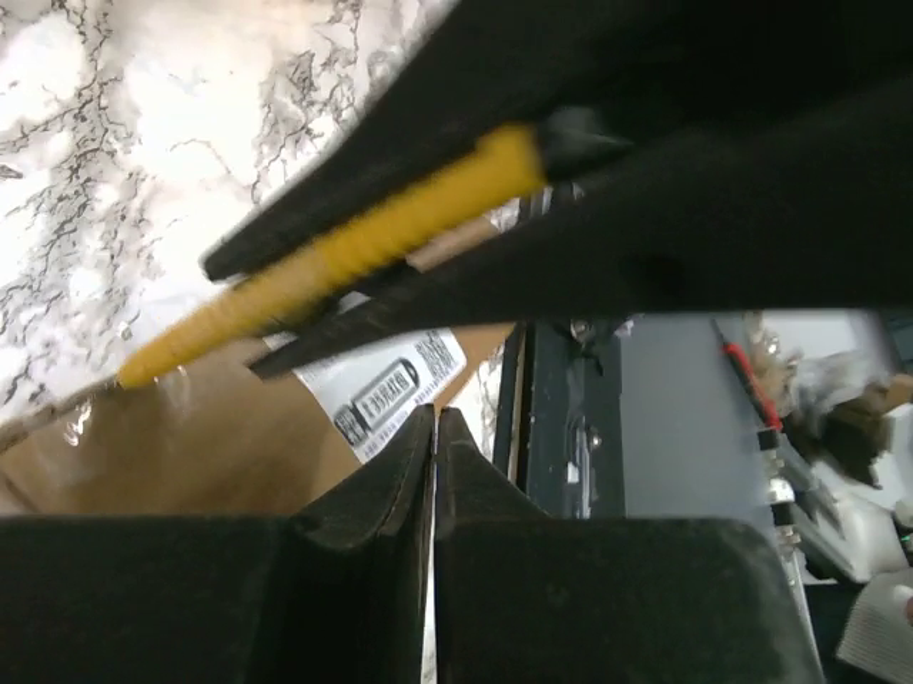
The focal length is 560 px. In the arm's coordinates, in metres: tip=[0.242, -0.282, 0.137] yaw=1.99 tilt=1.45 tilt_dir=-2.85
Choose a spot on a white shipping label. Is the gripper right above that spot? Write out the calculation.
White shipping label: at (368, 388)
Where the gripper would land: (349, 454)
Offset right in the image ~ 0.007 m
Offset up in the image ~ 0.026 m
Image right, in the arm's axes = (cos(yaw), sin(yaw)) = (cos(1.99), sin(1.99)) = (-0.407, 0.913)
Image up, in the arm's axes = (-sin(yaw), cos(yaw)) = (-0.913, -0.407)
Move = offset right * image right + offset up * image up = 0.007 * (-0.407, 0.913) + 0.026 * (-0.913, -0.407) = (-0.027, -0.004) m
Goal = tip + move = (0.242, -0.282) + (-0.027, -0.004) = (0.215, -0.286) m
Distance to move = sqrt((-0.027)**2 + (-0.004)**2) = 0.027 m
Lined up (within 0.02 m)? 0.027 >= 0.02, so no
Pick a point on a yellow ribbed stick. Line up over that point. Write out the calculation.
Yellow ribbed stick: at (502, 170)
Where the gripper would land: (349, 454)
Offset right in the image ~ -0.053 m, after correcting for the viewing angle (in raw pixels, the point is right of the landing spot)
Offset up in the image ~ -0.001 m
Image right, in the arm's axes = (cos(yaw), sin(yaw)) = (cos(1.99), sin(1.99)) = (-0.407, 0.913)
Image up, in the arm's axes = (-sin(yaw), cos(yaw)) = (-0.913, -0.407)
Move = offset right * image right + offset up * image up = -0.053 * (-0.407, 0.913) + (-0.001) * (-0.913, -0.407) = (0.022, -0.048) m
Goal = tip + move = (0.242, -0.282) + (0.022, -0.048) = (0.264, -0.330) m
Distance to move = sqrt(0.022**2 + (-0.048)**2) = 0.053 m
Lined up to begin with (within 0.02 m)? 0.053 >= 0.02, so no
